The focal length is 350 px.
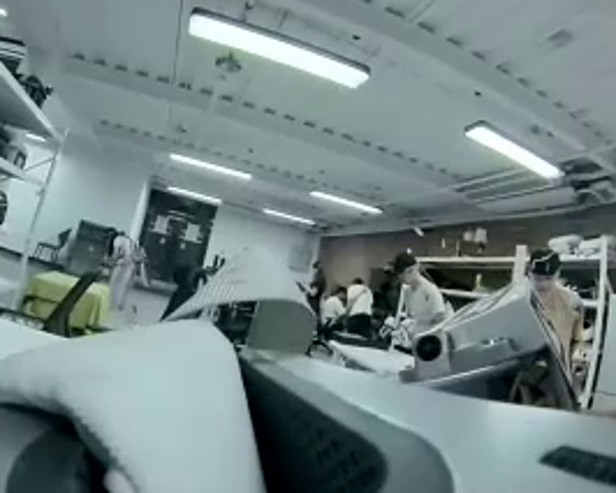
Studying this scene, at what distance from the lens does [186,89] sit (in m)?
3.360

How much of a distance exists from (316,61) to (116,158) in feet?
12.705

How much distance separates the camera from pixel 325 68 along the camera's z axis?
2.131 m

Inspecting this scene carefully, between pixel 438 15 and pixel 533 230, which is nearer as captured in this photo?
pixel 438 15

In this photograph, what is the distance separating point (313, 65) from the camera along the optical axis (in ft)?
6.976

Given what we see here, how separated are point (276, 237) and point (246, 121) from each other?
2.583m

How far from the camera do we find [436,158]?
168.17 inches

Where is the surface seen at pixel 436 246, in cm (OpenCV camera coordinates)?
(180.6, 2.9, 502.6)

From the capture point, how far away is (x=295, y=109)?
11.807 feet

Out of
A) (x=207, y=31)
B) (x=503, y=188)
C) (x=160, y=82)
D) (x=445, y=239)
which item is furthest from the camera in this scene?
(x=445, y=239)

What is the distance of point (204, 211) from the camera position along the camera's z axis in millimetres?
5367

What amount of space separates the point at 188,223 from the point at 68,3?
12.124ft

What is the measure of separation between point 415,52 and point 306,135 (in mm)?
1976

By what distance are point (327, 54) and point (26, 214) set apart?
5159 millimetres

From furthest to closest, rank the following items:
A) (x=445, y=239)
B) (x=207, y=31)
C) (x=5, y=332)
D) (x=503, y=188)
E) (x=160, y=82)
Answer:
(x=445, y=239), (x=503, y=188), (x=160, y=82), (x=207, y=31), (x=5, y=332)

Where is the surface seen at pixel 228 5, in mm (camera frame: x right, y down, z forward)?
(-499, -1703, 2058)

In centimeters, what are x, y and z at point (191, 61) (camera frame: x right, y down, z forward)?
(-104.8, -173.8, 283.7)

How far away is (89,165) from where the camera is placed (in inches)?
174.48

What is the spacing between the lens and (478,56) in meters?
2.291

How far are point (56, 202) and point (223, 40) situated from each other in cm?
407.5

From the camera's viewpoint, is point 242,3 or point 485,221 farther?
point 485,221

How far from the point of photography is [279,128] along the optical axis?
3.785m

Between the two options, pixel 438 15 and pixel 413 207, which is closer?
pixel 438 15
